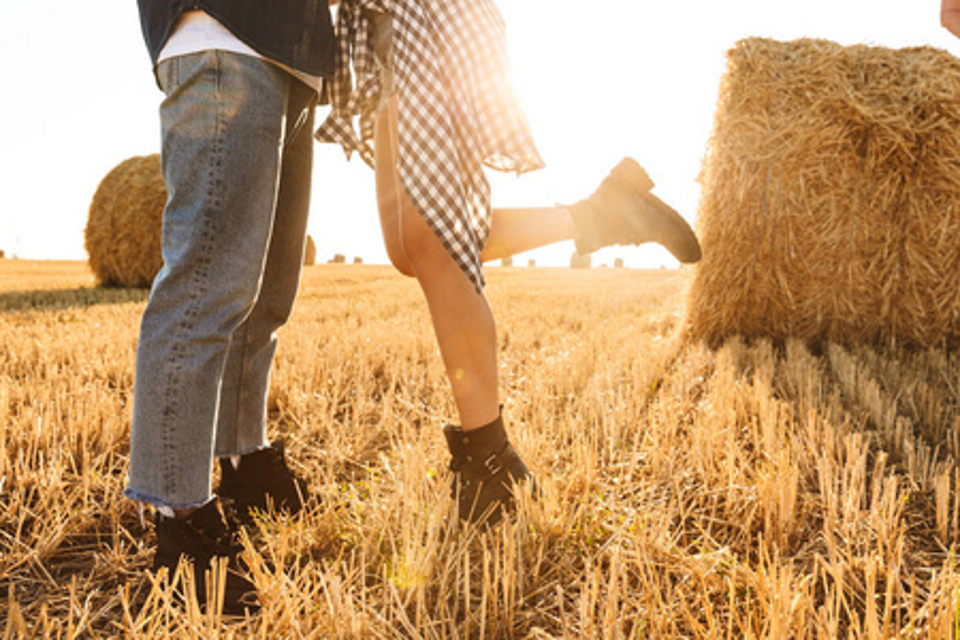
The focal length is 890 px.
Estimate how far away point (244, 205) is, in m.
1.418
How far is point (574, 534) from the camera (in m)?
1.567
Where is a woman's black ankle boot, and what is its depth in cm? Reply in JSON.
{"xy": [483, 472], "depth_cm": 165.3}
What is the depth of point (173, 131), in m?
1.397
